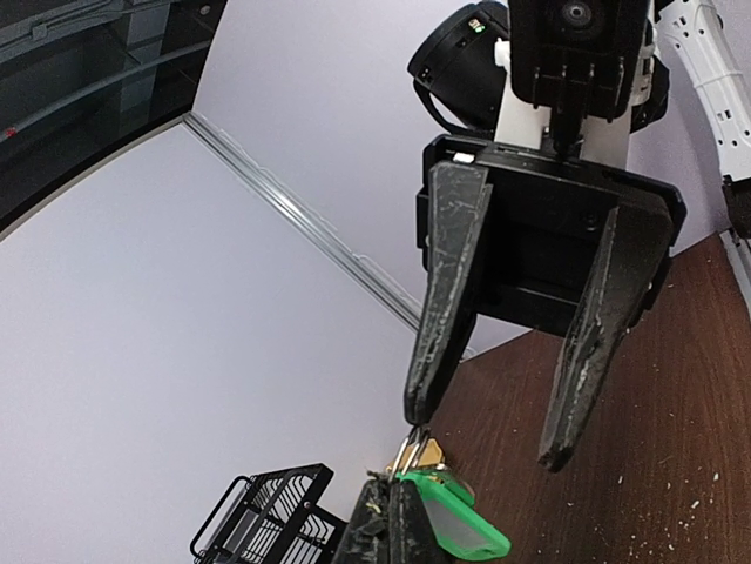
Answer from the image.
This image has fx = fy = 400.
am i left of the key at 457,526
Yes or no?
Yes.

